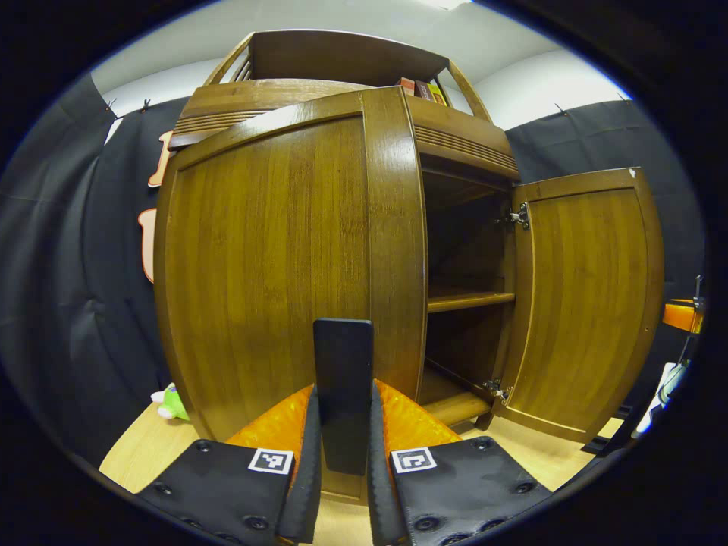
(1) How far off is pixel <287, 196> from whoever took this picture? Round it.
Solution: That's 17 centimeters.
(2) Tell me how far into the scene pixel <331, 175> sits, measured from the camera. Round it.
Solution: About 17 centimeters from the camera.
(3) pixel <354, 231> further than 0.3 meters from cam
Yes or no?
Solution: no
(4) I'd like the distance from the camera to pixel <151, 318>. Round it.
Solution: Estimated at 60 centimeters.
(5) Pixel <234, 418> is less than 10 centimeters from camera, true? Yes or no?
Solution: no
